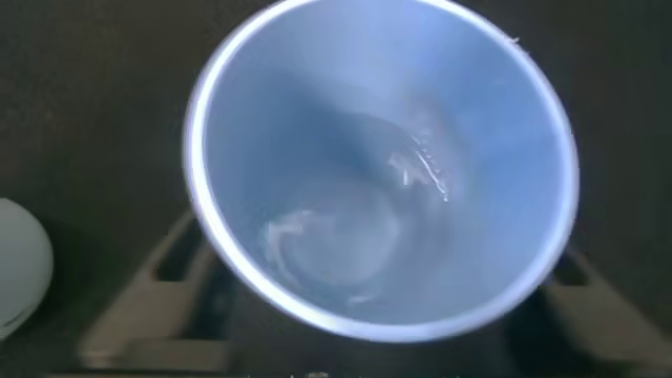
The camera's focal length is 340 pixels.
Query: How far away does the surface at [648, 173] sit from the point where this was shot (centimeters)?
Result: About 19.0 cm from the camera.
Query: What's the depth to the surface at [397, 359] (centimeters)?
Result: Somewhere near 14.9 cm.
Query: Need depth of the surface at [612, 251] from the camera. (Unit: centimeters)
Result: About 17.3 cm.
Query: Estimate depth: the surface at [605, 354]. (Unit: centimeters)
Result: Close to 6.4 cm.
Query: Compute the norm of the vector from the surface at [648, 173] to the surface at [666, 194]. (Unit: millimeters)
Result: I'd say 14 mm.
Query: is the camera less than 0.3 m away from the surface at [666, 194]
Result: Yes.
